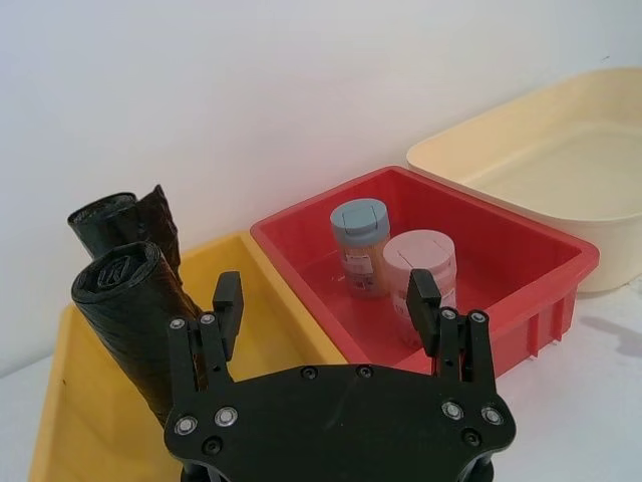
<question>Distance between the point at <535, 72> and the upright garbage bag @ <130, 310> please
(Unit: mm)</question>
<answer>That's roughly 634 millimetres.</answer>
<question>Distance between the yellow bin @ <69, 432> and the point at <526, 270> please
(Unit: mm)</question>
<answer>That's roughly 337 millimetres.</answer>
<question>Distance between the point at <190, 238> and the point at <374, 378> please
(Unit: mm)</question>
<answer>That's roughly 371 millimetres.</answer>
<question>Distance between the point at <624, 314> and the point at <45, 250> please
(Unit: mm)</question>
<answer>That's roughly 507 millimetres.</answer>
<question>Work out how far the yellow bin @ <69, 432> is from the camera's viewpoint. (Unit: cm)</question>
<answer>Estimated at 25.1 centimetres.</answer>
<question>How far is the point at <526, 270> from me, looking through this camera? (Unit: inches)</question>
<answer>Its depth is about 11.8 inches.</answer>
